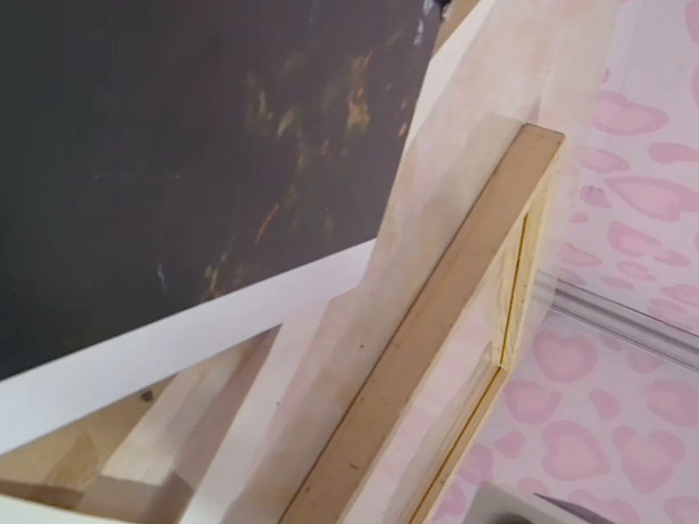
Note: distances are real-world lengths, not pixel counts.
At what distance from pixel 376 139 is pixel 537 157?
0.607ft

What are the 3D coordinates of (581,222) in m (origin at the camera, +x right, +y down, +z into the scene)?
(0.240, -0.044, 0.814)

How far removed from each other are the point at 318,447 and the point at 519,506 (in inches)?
4.01

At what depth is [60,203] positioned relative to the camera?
8.9cm

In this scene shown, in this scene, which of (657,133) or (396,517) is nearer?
(396,517)

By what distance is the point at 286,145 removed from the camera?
0.151m

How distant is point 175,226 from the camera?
0.398 ft

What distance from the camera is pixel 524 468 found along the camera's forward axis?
951 mm

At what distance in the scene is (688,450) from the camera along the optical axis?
93.7cm

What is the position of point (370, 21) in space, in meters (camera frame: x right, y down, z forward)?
(0.004, -0.058, 0.162)

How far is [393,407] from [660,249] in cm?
56.4

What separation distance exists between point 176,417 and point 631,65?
508mm

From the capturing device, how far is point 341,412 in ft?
0.992

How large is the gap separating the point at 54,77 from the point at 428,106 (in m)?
0.167

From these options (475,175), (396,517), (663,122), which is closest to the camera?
(475,175)

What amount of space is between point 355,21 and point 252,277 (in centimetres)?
6.6

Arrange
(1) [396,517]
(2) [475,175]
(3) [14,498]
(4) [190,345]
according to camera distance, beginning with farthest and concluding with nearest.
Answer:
(1) [396,517] → (2) [475,175] → (4) [190,345] → (3) [14,498]

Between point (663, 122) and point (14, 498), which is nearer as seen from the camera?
point (14, 498)

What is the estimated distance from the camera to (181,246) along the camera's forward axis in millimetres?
127

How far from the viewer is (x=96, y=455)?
0.427 ft

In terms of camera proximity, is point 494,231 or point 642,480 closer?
point 494,231

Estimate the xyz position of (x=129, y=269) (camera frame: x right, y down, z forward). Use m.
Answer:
(-0.043, 0.002, 0.113)

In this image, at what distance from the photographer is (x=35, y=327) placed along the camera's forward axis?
9.5 centimetres
